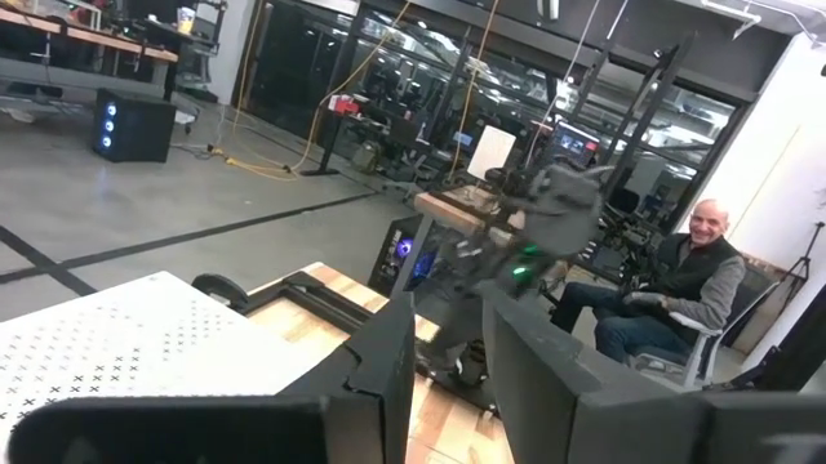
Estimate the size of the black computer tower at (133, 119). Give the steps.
True size ≈ 53.8 cm
Opposite edges: (127, 161), (137, 94)
Apparent size = sqrt((137 - 127)^2 + (161 - 94)^2) = 68 px
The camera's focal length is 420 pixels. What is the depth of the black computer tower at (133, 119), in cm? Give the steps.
Depth = focal length * true size / apparent size = 420 * 53.8 / 68 = 332.3 cm
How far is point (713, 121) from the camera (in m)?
3.74
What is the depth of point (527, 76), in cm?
418.9
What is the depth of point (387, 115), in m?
4.64
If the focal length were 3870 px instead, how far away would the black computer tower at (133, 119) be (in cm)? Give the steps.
Depth = focal length * true size / apparent size = 3870 * 53.8 / 68 = 3061.9 cm
